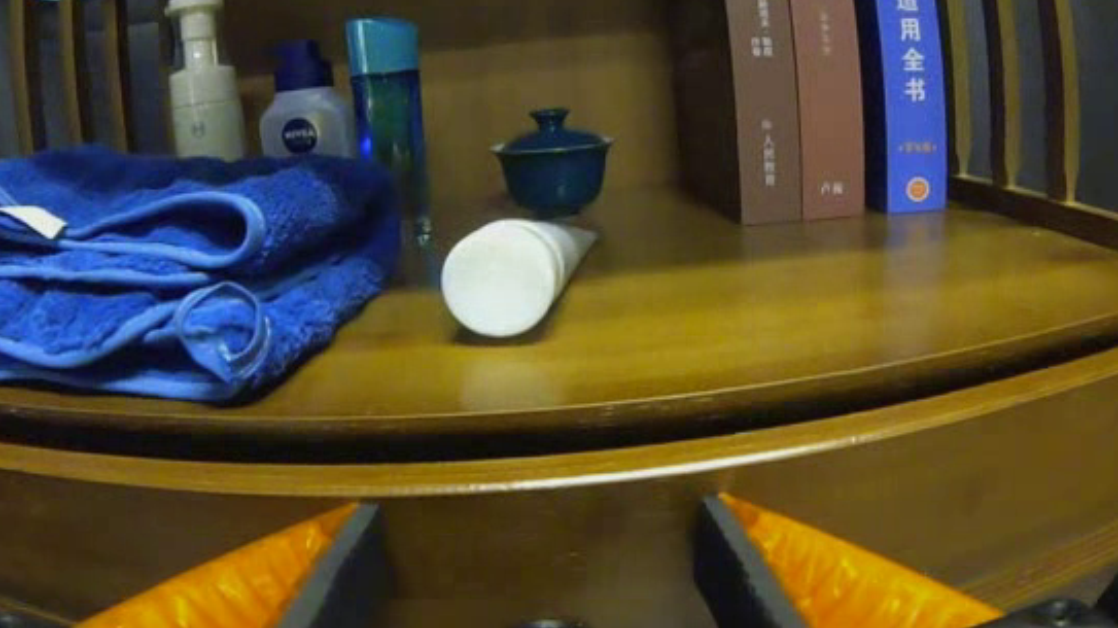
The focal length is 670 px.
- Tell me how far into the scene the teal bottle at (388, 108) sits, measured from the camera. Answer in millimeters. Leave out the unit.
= 350
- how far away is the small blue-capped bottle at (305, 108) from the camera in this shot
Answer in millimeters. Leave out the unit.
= 375
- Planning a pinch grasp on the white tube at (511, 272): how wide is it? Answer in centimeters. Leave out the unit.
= 3.6
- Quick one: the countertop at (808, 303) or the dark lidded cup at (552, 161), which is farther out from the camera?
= dark lidded cup
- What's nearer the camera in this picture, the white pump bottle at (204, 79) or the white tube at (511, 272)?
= white tube
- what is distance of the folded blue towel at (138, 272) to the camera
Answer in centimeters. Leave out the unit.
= 17.8
